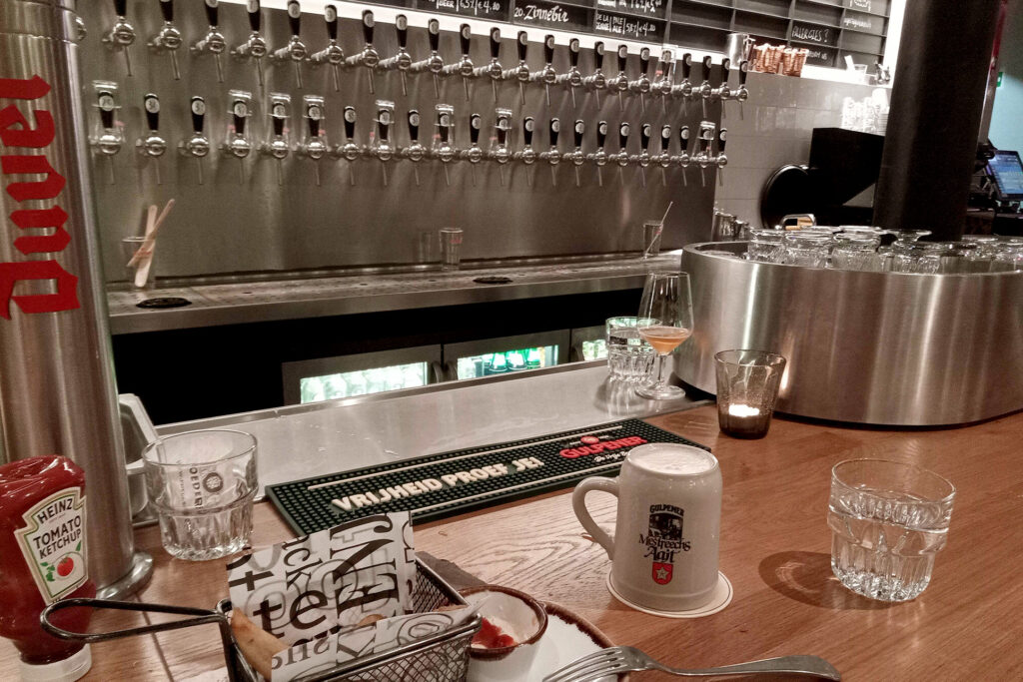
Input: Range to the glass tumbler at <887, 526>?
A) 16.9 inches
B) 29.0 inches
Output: B)
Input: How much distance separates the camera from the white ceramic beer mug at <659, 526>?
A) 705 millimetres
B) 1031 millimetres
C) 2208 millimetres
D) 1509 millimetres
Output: A)
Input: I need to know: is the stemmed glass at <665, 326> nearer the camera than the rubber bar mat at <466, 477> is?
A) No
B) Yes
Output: A)
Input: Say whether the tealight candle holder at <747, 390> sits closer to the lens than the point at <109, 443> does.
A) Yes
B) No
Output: B)
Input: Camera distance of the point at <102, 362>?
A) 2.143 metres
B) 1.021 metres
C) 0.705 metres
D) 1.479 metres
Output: C)
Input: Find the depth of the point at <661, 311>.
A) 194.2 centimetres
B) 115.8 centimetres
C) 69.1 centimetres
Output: B)
